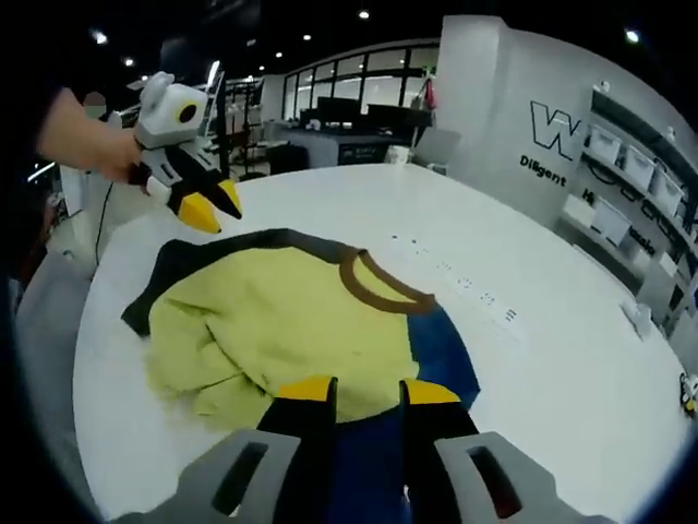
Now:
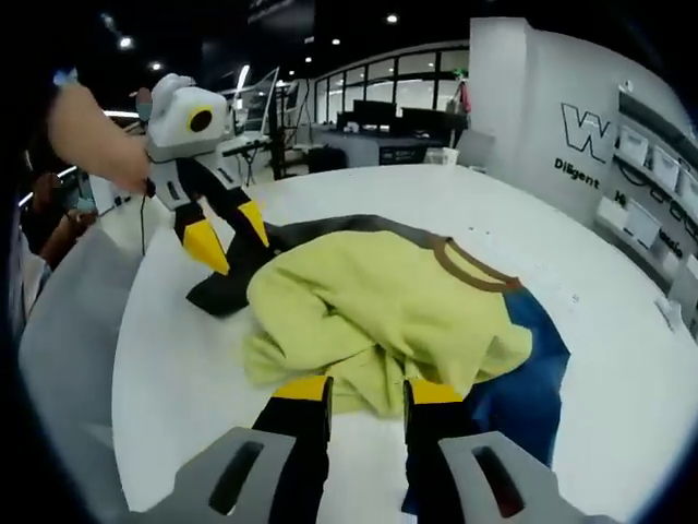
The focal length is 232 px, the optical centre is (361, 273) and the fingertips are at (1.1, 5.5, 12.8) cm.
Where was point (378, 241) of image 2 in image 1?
[280, 259]
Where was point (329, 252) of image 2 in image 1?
[227, 274]
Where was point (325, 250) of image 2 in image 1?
[223, 272]
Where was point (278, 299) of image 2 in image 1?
[167, 328]
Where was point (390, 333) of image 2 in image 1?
[254, 364]
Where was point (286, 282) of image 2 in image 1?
[174, 311]
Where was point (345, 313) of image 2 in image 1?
[219, 341]
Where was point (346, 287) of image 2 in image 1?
[237, 310]
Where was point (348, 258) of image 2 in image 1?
[244, 279]
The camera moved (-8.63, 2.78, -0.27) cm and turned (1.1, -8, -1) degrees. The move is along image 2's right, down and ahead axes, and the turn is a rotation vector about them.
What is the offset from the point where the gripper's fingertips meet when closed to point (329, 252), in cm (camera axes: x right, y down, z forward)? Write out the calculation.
In image 1: (227, 274)
Lens distortion: too large to triangulate
Estimated depth: about 27.2 cm
Right of the camera = (x - centre x) * depth / focal length = (329 - 361) * 27.2 / 232 = -3.8 cm
Down from the camera = (y - centre y) * depth / focal length = (252 - 273) * 27.2 / 232 = -2.5 cm
From the fingertips = (right, down, depth) - fingertips = (-3.8, -2.5, 27.2) - (1.1, 5.5, 12.8) = (-4.9, -8.0, 14.4) cm
Is that point where the fingertips would close? no
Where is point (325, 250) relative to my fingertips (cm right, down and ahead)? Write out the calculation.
In image 1: (223, 272)
Lens distortion: too large to triangulate
Estimated depth: about 27.1 cm
Right of the camera = (x - centre x) * depth / focal length = (325 - 361) * 27.1 / 232 = -4.2 cm
Down from the camera = (y - centre y) * depth / focal length = (250 - 273) * 27.1 / 232 = -2.7 cm
From the fingertips = (right, down, depth) - fingertips = (-4.2, -2.7, 27.1) - (1.1, 5.5, 12.8) = (-5.3, -8.2, 14.3) cm
Is that point where the fingertips would close? no
